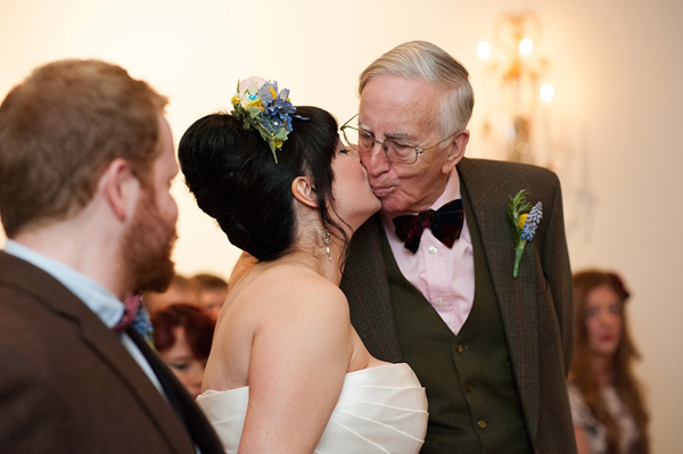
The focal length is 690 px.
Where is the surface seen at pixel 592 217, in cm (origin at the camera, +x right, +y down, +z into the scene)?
(199, -7, 546)

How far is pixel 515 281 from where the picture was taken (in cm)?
246

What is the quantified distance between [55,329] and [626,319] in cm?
429

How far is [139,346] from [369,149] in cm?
123

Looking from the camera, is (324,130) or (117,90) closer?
(117,90)

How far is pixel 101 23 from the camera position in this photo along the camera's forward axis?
5113 mm

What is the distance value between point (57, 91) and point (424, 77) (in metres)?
1.50

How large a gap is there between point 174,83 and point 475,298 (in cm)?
355

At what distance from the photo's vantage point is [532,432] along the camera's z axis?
2371 mm

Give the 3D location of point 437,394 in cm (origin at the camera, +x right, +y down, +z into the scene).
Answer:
(32, 57, 233)

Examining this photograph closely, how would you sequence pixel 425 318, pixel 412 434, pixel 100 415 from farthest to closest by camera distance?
1. pixel 425 318
2. pixel 412 434
3. pixel 100 415

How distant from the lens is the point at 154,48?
5.15 meters

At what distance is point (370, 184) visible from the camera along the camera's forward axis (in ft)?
7.54

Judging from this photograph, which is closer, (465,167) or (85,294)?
(85,294)

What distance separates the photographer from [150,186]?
116 centimetres

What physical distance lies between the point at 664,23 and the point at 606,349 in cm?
257

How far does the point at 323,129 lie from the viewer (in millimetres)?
2010

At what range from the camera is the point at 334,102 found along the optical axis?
528 centimetres

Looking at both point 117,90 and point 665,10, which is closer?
point 117,90

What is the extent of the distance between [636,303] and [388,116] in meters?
3.86

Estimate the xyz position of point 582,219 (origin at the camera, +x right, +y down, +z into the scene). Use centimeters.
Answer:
(191, -6, 547)

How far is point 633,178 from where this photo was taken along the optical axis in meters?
5.37

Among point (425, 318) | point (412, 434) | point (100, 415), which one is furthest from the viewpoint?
point (425, 318)
